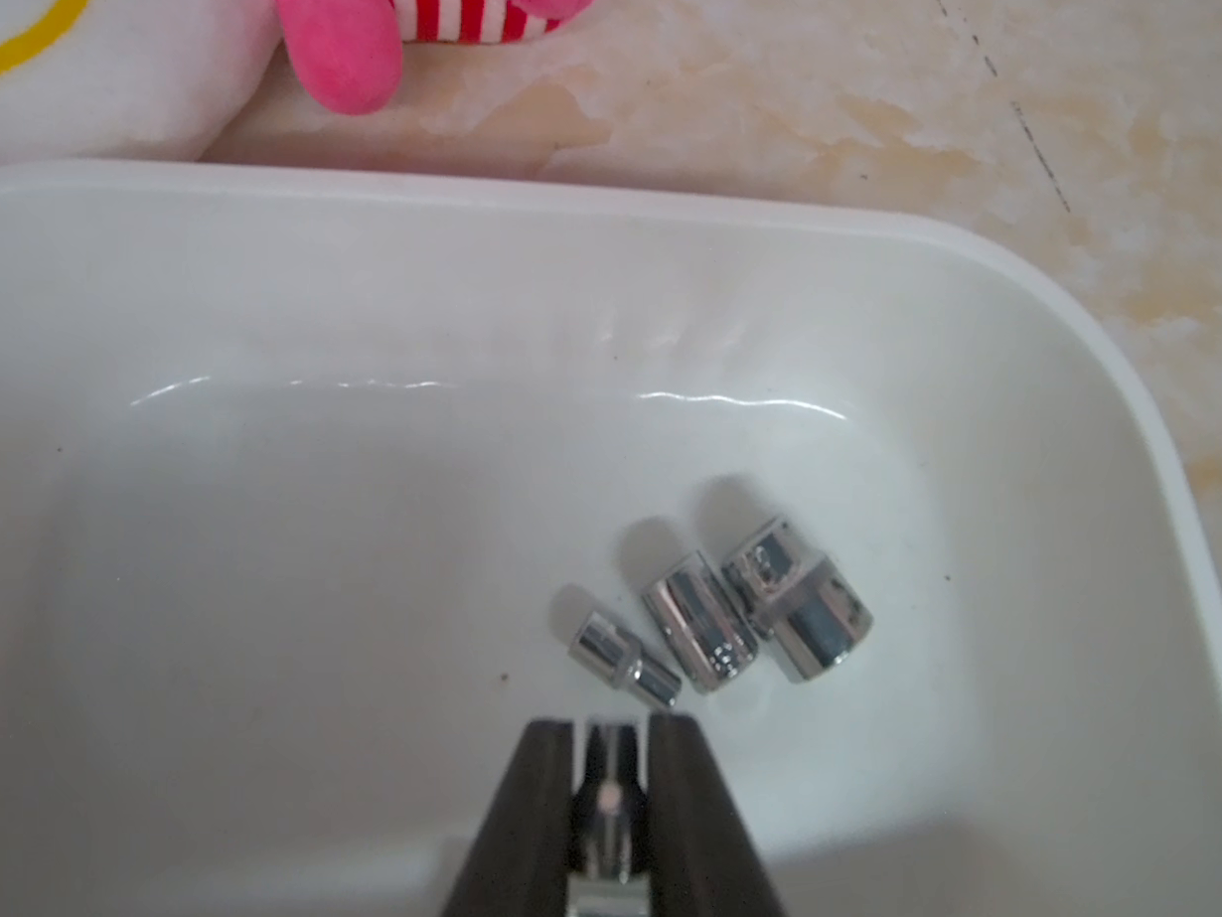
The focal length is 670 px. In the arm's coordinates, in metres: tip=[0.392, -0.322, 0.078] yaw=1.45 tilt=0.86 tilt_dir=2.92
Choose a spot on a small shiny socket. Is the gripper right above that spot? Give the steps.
Small shiny socket: pixel (608, 802)
Going straight down, the gripper lands at: (605, 752)
Gap right in the image ≈ -0.002 m
Gap up in the image ≈ -0.003 m
Image right, in the arm's axes = (cos(yaw), sin(yaw)) = (cos(1.45), sin(1.45)) = (0.121, 0.993)
Image up, in the arm's axes = (-sin(yaw), cos(yaw)) = (-0.993, 0.121)
Move = gap right × image right + gap up × image up = -0.002 × (0.121, 0.993) + (-0.003) × (-0.993, 0.121) = (0.003, -0.002) m
Goal = tip + move = (0.392, -0.322) + (0.003, -0.002) = (0.395, -0.324) m
Length of the move = √(0.003² + (-0.002)²) = 0.004 m
Lined up (within 0.02 m)? 0.004 < 0.02, so yes
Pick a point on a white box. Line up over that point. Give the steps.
White box: pixel (468, 194)
Going straight down, the gripper lands at: (605, 752)
Gap right in the image ≈ -0.026 m
Gap up in the image ≈ 0.087 m
Image right, in the arm's axes = (cos(yaw), sin(yaw)) = (cos(1.45), sin(1.45)) = (0.121, 0.993)
Image up, in the arm's axes = (-sin(yaw), cos(yaw)) = (-0.993, 0.121)
Move = gap right × image right + gap up × image up = -0.026 × (0.121, 0.993) + 0.087 × (-0.993, 0.121) = (-0.090, -0.015) m
Goal = tip + move = (0.392, -0.322) + (-0.090, -0.015) = (0.302, -0.337) m
Length of the move = √((-0.090)² + (-0.015)²) = 0.091 m
Already lined up (within 0.02 m)? 0.091 ≥ 0.02, so no
